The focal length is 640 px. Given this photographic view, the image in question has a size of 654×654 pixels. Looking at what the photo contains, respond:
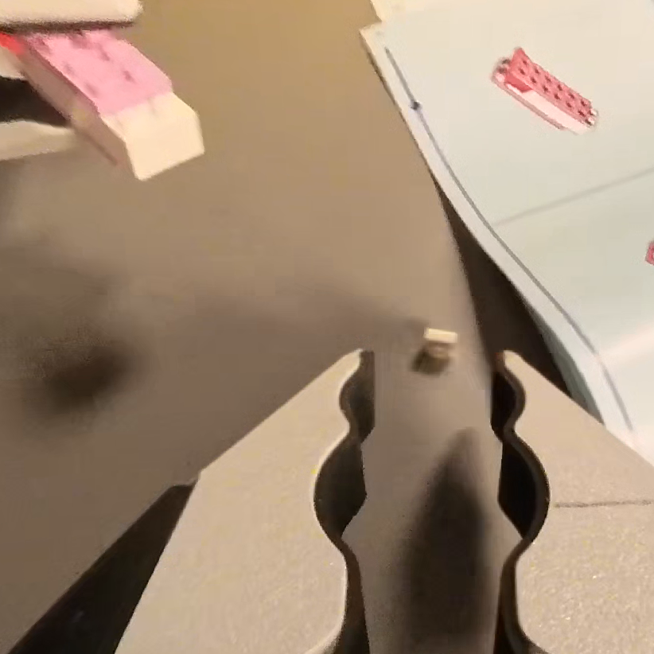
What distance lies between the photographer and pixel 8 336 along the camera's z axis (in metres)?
0.190

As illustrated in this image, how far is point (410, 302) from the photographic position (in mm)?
179

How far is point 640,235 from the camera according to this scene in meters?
0.161

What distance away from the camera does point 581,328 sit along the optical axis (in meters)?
0.142

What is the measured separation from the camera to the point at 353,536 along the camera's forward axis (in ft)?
0.488

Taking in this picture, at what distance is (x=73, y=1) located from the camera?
0.492 ft

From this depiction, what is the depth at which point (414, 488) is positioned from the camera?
152 mm
